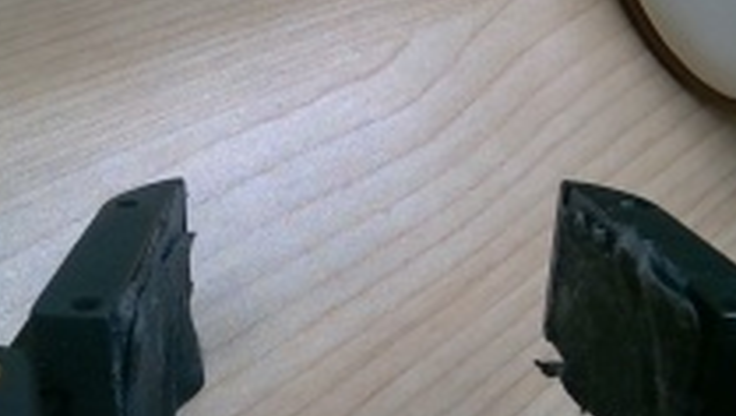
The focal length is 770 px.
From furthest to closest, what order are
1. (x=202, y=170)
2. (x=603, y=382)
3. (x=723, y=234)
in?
(x=723, y=234) → (x=202, y=170) → (x=603, y=382)

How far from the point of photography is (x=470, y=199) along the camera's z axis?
0.16 metres

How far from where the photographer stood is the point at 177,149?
0.14m

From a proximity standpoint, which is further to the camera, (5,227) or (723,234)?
(723,234)

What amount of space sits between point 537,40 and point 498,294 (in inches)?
2.64

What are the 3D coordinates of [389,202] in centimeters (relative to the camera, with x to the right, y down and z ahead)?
(0.4, -0.1, 15.4)

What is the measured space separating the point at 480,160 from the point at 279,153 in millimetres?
46

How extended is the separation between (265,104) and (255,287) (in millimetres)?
38

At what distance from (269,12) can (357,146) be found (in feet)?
0.11

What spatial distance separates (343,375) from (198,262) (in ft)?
0.11

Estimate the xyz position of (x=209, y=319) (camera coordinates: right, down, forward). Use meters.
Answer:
(-0.028, 0.019, 0.130)

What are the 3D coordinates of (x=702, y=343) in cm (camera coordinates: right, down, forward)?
(3.1, 1.3, 7.4)

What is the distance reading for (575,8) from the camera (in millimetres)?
199

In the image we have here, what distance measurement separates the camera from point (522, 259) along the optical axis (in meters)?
0.16

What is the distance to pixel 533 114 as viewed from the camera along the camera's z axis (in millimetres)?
179

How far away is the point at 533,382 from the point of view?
15.3 cm

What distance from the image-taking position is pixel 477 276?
0.16 metres

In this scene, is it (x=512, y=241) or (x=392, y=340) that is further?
(x=512, y=241)

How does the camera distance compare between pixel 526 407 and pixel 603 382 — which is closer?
pixel 603 382

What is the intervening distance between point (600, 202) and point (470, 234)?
0.209 feet

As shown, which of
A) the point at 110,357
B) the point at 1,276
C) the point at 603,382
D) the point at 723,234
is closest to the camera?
the point at 110,357

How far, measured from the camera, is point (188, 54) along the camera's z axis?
5.80 inches

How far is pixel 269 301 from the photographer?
0.14m
